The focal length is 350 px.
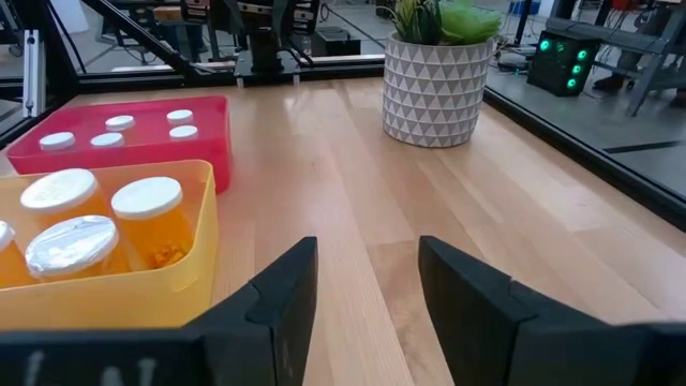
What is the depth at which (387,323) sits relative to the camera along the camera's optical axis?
0.766 ft

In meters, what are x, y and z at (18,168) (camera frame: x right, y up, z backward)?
(-0.280, 0.020, -0.296)

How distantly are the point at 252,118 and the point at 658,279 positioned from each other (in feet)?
1.671

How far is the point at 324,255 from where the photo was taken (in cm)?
28.9

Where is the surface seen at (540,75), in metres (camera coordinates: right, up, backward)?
(2.156, 1.253, -3.696)

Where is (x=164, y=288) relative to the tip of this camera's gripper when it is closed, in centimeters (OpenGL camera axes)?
(-11.1, -3.7, -8.5)

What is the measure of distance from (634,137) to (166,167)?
355.9cm

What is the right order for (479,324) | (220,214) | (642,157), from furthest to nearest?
(642,157)
(220,214)
(479,324)

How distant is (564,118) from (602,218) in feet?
11.043

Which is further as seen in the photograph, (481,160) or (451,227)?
(481,160)

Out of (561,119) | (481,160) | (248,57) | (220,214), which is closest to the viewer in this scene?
(220,214)

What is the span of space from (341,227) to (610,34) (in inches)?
171.91

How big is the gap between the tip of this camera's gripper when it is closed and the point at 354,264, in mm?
176

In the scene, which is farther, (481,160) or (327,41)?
(327,41)

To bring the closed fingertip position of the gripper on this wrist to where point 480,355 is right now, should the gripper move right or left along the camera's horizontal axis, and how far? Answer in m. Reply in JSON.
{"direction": "right", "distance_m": 0.019}

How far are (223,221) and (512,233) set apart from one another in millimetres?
268

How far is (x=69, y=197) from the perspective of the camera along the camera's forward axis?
234mm

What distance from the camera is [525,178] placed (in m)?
0.392

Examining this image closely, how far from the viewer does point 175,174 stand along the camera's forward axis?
0.938 feet

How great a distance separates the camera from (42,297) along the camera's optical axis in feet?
0.578

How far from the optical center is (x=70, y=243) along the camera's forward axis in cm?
19.4

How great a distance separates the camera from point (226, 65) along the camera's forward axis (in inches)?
28.88

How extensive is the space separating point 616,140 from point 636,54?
1335 millimetres

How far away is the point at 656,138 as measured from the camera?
9.010 feet

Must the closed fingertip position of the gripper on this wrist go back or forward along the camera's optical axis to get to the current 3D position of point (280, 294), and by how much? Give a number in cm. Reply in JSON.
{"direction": "back", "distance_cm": 4.2}

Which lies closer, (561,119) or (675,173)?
(675,173)

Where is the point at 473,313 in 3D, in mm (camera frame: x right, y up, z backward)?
(29, -26, -74)
